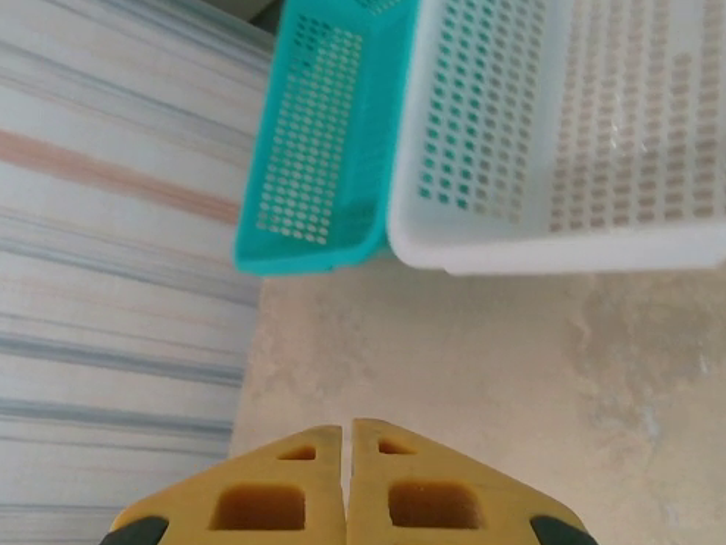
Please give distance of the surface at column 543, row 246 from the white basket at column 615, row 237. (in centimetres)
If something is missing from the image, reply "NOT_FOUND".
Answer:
3.6 centimeters
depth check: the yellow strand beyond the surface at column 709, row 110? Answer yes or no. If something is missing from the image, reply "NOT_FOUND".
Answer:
NOT_FOUND
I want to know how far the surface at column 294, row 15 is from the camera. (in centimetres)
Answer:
62.9 centimeters
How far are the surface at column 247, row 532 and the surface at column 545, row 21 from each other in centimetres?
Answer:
44.4 centimeters
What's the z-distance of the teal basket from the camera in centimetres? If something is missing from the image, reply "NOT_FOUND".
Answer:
63.7 centimeters
